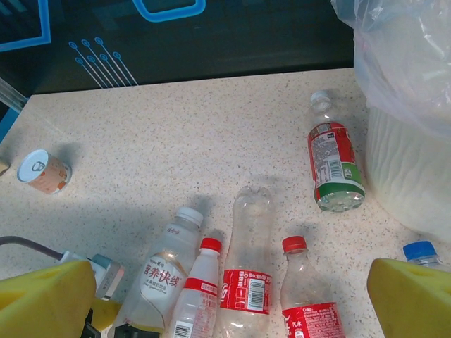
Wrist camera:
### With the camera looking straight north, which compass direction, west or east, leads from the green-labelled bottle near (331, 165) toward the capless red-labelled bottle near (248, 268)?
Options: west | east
west

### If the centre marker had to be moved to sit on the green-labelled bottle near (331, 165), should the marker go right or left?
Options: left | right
right

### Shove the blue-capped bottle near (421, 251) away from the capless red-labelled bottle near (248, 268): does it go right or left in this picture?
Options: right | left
right

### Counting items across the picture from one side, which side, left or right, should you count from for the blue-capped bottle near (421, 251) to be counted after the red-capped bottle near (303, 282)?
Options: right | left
left

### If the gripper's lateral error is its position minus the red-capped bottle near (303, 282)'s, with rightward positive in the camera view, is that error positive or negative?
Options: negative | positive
negative

